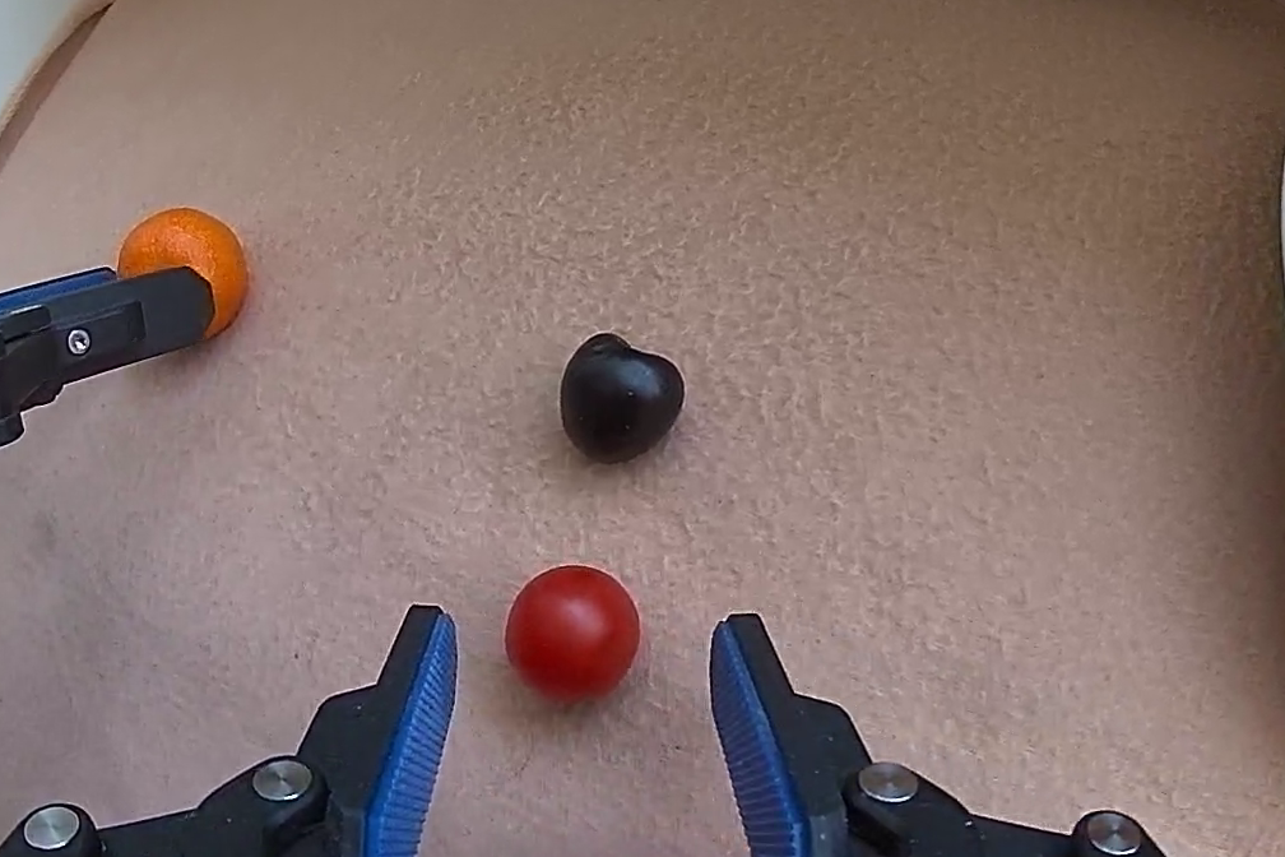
If a waterline drawn on the image rose steadily from its bottom edge, which of the cherry tomato at [573, 626] or the small orange fruit at [162, 240] would it reach last?
Answer:
the small orange fruit
Reading the objects left to right like words in a sentence, does the small orange fruit at [162, 240] come before or after the cherry tomato at [573, 626]?
Answer:
before
